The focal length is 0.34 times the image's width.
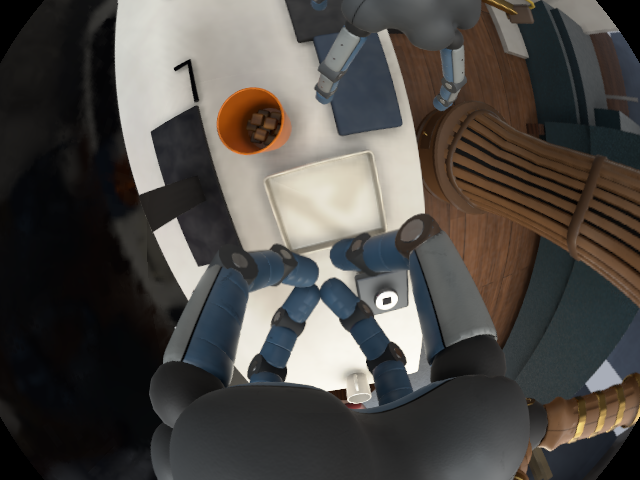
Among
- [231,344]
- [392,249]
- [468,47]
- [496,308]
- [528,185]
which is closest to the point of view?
[231,344]

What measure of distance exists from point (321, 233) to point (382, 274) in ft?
0.551

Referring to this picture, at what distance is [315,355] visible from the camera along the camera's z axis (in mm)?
650

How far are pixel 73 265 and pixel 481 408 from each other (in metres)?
0.242

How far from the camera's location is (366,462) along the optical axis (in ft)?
0.065

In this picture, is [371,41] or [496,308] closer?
[371,41]

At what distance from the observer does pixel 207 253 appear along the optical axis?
485 mm

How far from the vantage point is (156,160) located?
0.400 m

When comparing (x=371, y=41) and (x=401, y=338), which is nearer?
(x=371, y=41)

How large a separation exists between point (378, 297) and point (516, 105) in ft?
5.656

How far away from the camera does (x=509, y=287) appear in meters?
1.521

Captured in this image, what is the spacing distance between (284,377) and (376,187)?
1.270ft

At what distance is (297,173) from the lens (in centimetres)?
42.5

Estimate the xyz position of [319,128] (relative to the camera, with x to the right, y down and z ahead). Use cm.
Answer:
(-0.1, -21.9, 39.4)

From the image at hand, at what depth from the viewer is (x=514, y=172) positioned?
59.3 centimetres

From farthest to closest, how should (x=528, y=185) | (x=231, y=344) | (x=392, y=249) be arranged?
1. (x=528, y=185)
2. (x=392, y=249)
3. (x=231, y=344)

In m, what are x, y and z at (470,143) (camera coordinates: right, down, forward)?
(0.666, -0.427, 0.751)

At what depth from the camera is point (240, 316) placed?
0.074 m

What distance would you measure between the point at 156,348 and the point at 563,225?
39.41 inches

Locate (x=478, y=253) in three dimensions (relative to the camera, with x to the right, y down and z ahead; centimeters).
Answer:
(119.2, 10.2, 135.9)

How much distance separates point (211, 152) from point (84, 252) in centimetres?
35.5

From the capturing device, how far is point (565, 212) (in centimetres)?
38.6

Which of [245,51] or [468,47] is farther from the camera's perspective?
[468,47]
